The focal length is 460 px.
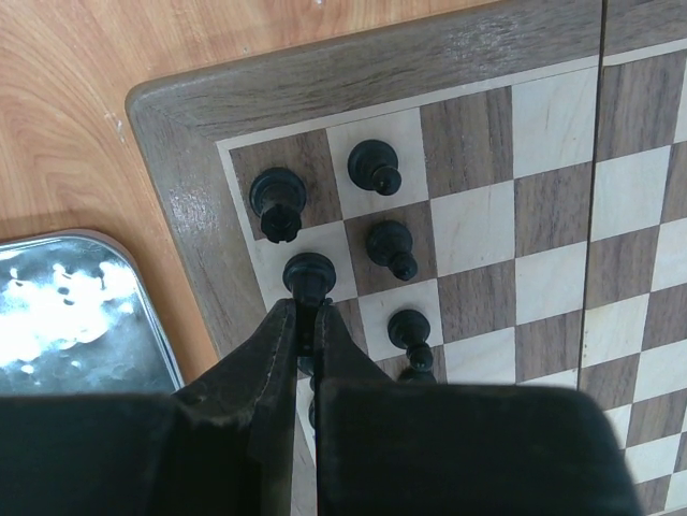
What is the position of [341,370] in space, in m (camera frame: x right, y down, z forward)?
(0.000, 0.021, 0.088)

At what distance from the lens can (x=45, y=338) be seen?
0.570ft

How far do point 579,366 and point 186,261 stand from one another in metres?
0.168

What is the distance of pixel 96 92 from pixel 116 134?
0.56 inches

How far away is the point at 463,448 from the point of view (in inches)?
1.24

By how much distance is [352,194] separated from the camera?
0.491 ft

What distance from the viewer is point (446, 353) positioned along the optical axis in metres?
0.185

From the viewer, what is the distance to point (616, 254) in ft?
0.587

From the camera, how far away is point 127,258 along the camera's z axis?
165 mm

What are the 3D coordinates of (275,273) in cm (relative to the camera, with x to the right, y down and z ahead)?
(-2.3, 0.5, 15.7)

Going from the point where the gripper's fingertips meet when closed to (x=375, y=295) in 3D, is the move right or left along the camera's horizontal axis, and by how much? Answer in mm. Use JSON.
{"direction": "right", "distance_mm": 23}

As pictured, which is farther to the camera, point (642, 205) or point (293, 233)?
point (642, 205)

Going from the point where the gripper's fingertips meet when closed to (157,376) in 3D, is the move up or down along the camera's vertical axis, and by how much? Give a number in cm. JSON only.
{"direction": "down", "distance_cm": 3.3}

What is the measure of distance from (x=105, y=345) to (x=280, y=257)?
0.085 m

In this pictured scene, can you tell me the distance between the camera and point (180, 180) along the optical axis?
0.454ft

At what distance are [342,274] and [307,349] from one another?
0.038 meters

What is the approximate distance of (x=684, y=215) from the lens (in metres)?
0.177

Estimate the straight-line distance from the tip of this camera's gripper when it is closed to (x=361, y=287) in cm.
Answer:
2.5

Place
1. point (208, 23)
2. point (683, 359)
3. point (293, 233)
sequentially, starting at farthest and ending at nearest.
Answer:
1. point (683, 359)
2. point (208, 23)
3. point (293, 233)

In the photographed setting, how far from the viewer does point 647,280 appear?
187 mm

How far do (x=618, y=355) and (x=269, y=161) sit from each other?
0.560 ft

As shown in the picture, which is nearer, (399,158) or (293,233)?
(293,233)

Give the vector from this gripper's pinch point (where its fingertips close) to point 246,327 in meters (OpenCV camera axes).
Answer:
(-0.023, 0.008, 0.016)

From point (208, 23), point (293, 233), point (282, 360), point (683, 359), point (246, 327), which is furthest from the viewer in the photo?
point (683, 359)

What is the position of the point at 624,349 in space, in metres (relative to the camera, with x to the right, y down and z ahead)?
(0.121, 0.040, 0.202)

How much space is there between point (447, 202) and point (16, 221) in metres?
0.151

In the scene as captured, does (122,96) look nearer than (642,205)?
Yes
